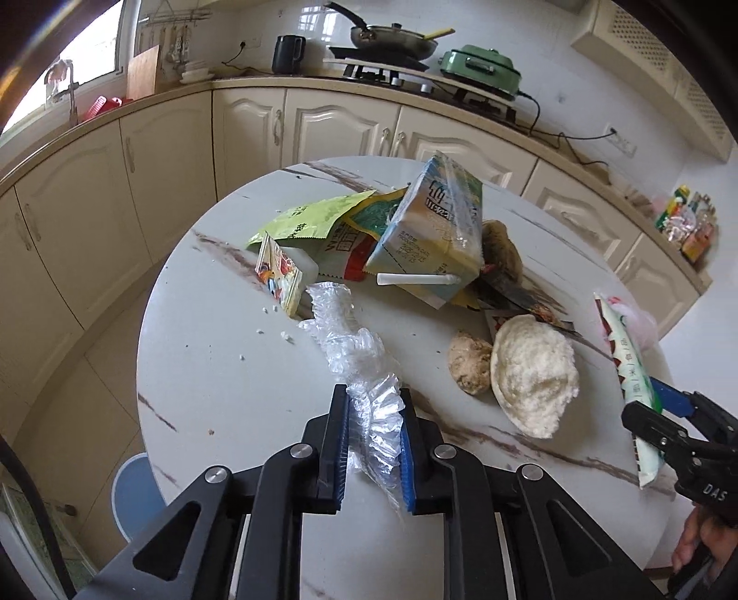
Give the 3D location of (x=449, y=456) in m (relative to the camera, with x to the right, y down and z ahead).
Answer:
(0.022, 0.040, 0.076)

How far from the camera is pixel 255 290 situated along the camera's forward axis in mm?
189

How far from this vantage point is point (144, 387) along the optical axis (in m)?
0.129

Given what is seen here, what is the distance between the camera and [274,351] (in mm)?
162

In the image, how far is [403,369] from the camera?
0.167 m

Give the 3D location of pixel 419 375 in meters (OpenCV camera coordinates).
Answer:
(0.028, 0.033, 0.166)

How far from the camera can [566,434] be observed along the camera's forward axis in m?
0.150

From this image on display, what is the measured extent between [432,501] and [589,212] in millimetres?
766

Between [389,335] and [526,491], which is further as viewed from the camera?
[389,335]

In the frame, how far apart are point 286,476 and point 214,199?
1334mm

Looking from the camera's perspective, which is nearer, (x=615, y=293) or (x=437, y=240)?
(x=437, y=240)

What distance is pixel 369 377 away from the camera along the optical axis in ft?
0.386

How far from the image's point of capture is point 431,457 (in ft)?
0.254

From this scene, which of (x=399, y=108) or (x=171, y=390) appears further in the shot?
(x=399, y=108)

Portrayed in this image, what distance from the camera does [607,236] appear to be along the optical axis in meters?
0.551

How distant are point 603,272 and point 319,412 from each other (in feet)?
1.253

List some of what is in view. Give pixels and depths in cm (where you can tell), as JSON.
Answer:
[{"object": "clear plastic wrap", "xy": [351, 351]}, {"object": "milk carton", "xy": [434, 236], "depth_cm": 14.4}, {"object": "torn bun", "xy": [531, 379]}, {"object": "tabletop", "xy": [222, 393], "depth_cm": 14.0}]

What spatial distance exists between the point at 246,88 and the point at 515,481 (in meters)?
1.065
